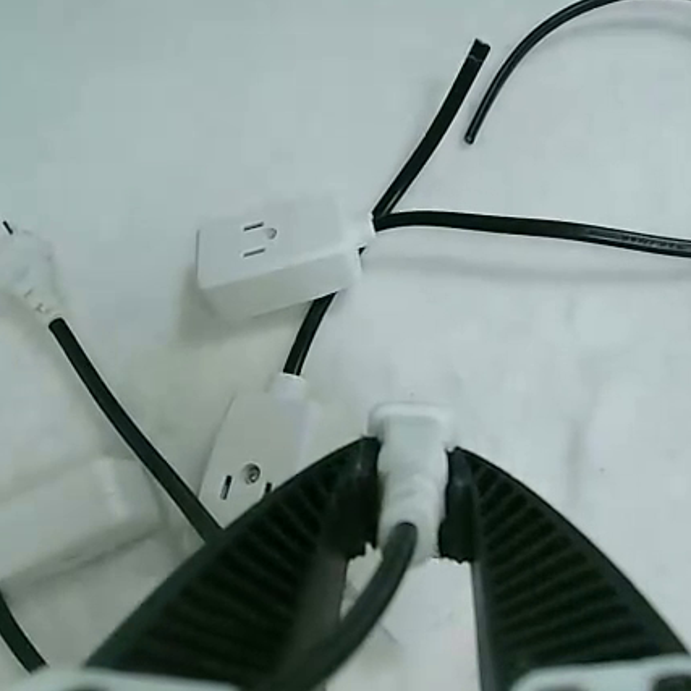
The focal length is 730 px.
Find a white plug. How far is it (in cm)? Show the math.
Pixel: (411, 486)
Edge pixels: (381, 483), (445, 483)
Span in the image = 445 - 381 = 64 px
True span ~ 1.1 cm
Depth = focal length * true span / span in the image = 730 * 1.1 / 64 = 12.5 cm
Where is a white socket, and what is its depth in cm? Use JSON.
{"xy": [258, 452], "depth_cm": 20.7}
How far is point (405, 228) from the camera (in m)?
0.248
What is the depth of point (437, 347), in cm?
23.1
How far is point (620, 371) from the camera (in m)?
0.219
